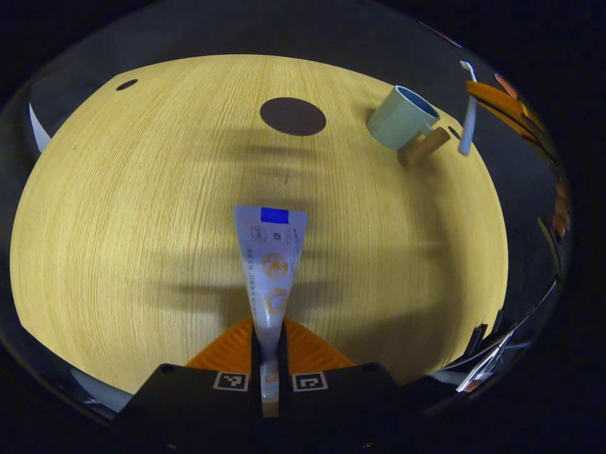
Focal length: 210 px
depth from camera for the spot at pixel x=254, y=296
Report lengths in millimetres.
101 mm
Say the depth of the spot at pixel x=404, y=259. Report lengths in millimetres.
230 mm
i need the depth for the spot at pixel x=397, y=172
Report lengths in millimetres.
268 mm
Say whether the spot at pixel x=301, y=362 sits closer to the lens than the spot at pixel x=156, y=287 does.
yes
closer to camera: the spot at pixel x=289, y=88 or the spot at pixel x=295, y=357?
the spot at pixel x=295, y=357
